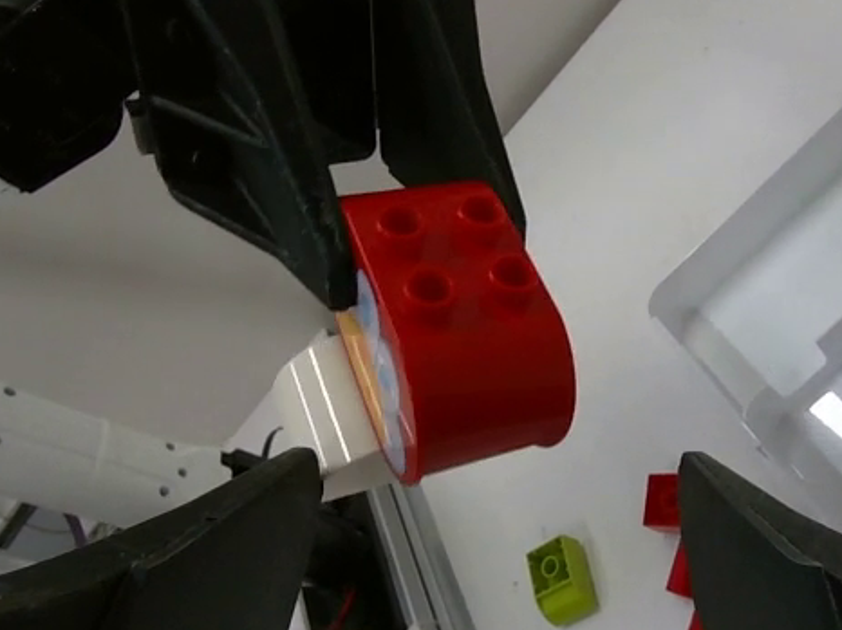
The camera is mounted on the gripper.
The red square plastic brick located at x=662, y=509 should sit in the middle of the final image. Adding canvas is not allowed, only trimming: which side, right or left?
left

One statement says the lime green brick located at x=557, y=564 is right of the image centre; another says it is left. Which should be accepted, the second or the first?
the first

